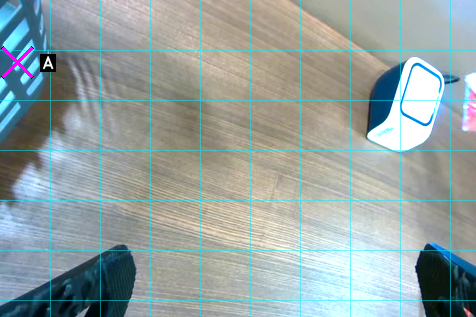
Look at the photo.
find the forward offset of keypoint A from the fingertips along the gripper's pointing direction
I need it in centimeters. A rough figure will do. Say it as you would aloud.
thirteen centimetres

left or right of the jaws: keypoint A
left

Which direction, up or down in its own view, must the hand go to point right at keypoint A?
up

